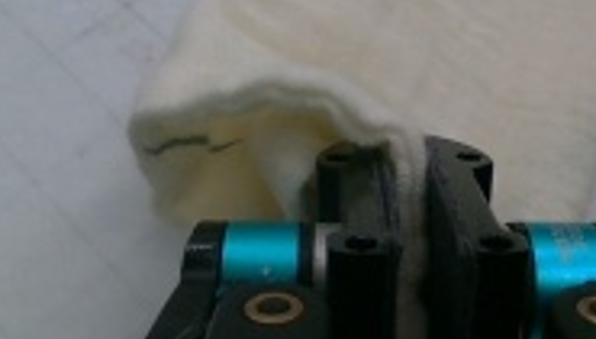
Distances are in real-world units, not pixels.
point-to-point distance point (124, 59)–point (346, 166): 6.5 cm
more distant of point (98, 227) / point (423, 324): Point (98, 227)
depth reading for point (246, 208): 12.2 cm
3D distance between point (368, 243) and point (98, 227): 6.4 cm
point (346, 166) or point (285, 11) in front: Point (346, 166)
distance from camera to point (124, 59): 14.8 cm
